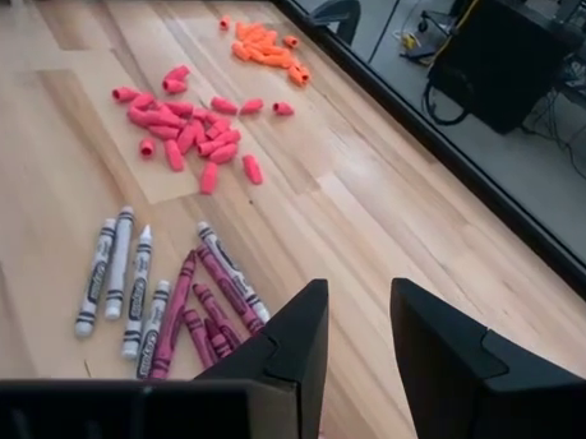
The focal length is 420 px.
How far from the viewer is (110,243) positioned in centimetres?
27.3

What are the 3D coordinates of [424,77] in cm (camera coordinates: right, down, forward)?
(79.0, -85.2, 243.2)

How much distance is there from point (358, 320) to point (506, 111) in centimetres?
217.6

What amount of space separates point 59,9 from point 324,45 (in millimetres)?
293

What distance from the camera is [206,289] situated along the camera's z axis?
0.871 ft

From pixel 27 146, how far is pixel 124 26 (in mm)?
208

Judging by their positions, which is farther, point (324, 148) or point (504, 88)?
point (504, 88)

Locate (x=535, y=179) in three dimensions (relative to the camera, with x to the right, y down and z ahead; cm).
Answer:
(120.1, -19.9, 196.1)

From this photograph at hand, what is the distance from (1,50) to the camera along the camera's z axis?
0.378 metres

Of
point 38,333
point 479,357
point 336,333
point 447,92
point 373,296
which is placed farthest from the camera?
point 447,92

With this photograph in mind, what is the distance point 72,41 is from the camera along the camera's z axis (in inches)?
16.22

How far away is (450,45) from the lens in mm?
2077

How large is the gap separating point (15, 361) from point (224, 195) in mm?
167

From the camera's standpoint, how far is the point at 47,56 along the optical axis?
15.27 inches

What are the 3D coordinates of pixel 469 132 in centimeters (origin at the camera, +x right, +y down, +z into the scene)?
(92.2, -45.7, 210.4)

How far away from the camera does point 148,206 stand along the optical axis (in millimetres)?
304

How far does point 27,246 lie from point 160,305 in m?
0.090

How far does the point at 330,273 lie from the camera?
30.2cm

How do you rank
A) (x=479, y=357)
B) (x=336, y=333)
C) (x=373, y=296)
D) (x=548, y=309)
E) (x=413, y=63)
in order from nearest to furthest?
(x=479, y=357) → (x=336, y=333) → (x=373, y=296) → (x=548, y=309) → (x=413, y=63)

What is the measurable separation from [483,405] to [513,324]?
0.982 ft

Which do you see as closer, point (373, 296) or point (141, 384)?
point (141, 384)

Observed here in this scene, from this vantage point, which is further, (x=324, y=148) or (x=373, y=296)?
(x=324, y=148)

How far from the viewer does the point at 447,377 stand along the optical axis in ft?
0.226
